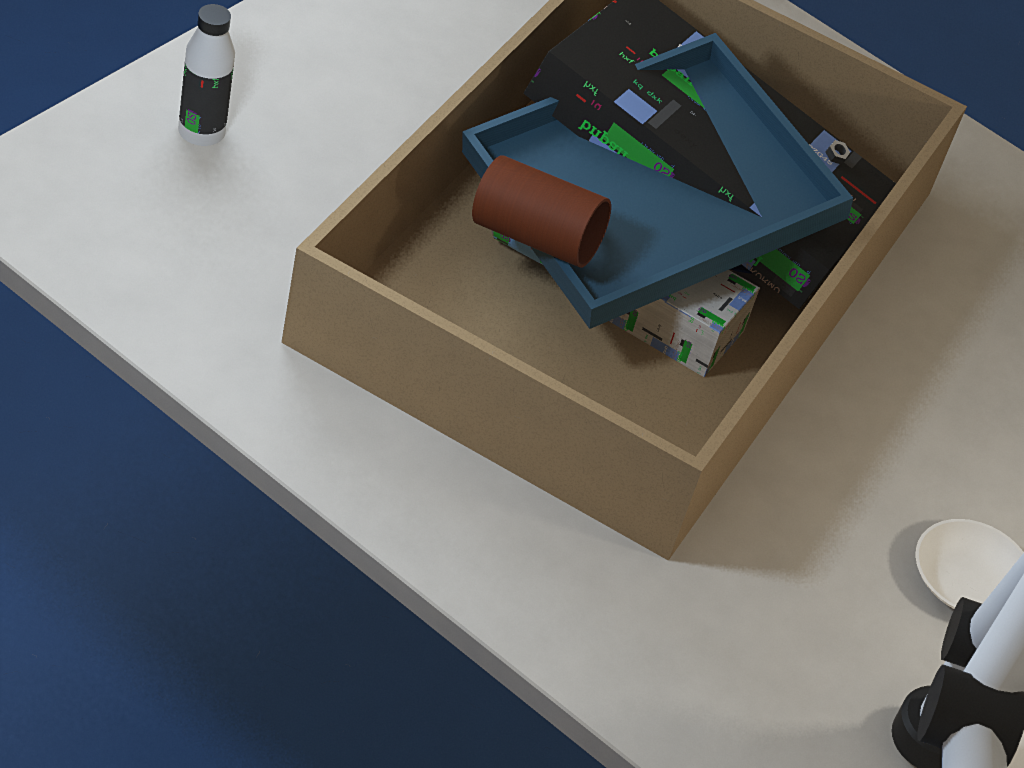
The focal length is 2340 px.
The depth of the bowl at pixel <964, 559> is 2.1 m.
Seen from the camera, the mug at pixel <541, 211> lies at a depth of 2.1 m.
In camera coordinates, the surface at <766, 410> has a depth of 2.1 m.
